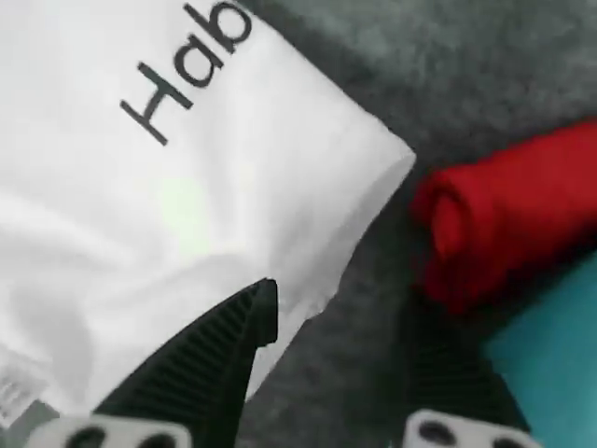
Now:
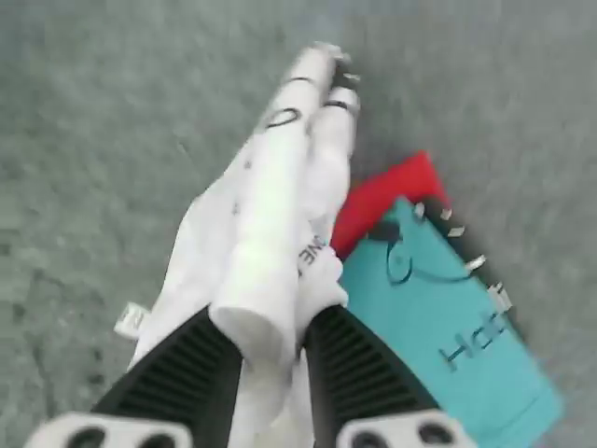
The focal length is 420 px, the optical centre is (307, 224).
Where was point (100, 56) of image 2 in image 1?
out of view
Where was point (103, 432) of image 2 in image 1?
on the gripper
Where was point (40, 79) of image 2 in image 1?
out of view
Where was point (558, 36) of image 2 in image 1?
out of view
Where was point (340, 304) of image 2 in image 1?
on the gripper
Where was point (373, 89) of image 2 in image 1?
out of view
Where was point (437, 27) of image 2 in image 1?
out of view
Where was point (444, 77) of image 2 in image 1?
out of view
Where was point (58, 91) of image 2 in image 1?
out of view
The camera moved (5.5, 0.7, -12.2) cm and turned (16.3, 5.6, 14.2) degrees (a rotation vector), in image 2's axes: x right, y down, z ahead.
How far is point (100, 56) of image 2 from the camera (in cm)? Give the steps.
Match in image 1: out of view, so can't triangulate
Depth by eye ≈ 27.9 cm
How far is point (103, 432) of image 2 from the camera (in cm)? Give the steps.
Match in image 1: it moves with the camera, so can't triangulate
Depth by eye ≈ 7.0 cm
